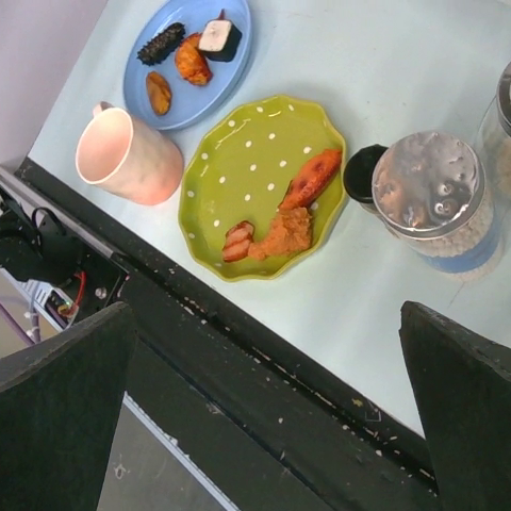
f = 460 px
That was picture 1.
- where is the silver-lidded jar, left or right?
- right
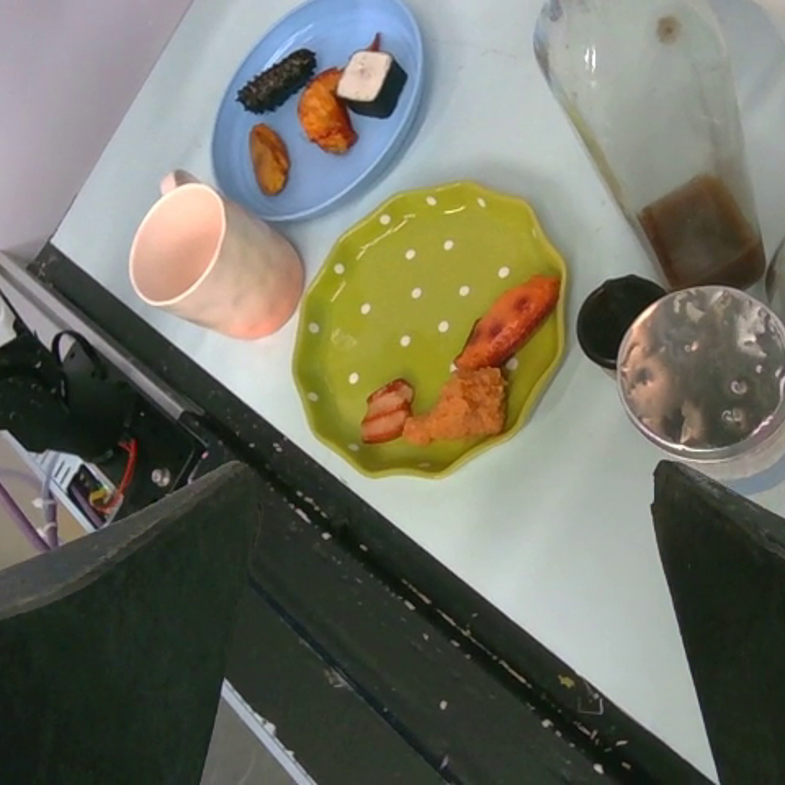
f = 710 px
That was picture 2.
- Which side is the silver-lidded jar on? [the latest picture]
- right
